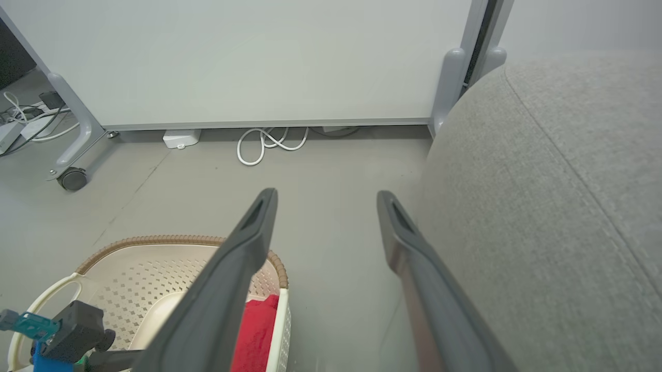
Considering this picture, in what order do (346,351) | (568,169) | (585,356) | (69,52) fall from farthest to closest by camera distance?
(69,52), (346,351), (568,169), (585,356)

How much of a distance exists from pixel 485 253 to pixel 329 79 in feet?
1.604

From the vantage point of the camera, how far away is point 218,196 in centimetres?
59.4

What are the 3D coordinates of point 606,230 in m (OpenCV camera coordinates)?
(0.135, 0.022, 0.115)

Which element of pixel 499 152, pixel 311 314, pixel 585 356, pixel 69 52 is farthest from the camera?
pixel 69 52

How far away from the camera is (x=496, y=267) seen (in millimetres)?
165

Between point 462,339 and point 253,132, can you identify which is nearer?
point 462,339

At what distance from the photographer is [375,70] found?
53.9 cm

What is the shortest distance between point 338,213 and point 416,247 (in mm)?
467

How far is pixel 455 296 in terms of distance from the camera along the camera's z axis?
64mm

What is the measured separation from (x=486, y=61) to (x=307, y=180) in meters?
0.457

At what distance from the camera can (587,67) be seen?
0.633 feet

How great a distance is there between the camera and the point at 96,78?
593mm

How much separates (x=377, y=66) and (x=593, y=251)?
50.5cm

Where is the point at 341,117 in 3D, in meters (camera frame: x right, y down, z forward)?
(0.030, -0.169, 0.633)

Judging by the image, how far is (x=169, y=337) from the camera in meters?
0.054

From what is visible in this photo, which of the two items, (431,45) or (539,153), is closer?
(539,153)

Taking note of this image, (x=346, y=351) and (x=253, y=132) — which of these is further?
(x=253, y=132)

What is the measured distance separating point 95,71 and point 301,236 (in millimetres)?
633

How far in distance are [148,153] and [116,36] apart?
1.033 feet

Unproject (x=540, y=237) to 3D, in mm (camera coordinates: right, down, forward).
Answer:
(121, 31, 140)

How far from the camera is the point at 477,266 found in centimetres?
18.6

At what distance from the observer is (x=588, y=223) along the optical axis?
122mm
